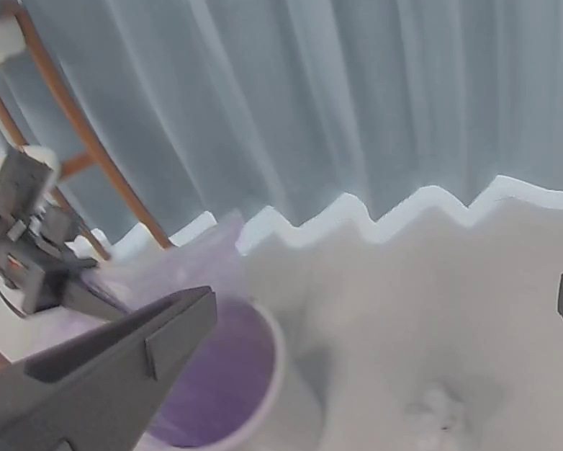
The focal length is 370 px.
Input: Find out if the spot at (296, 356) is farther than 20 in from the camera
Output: yes
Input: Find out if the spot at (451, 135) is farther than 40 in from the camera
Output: no
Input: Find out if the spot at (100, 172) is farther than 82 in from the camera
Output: no
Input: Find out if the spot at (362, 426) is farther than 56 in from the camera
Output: no
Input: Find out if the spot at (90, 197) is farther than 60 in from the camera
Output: no
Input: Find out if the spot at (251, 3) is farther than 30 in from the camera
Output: no
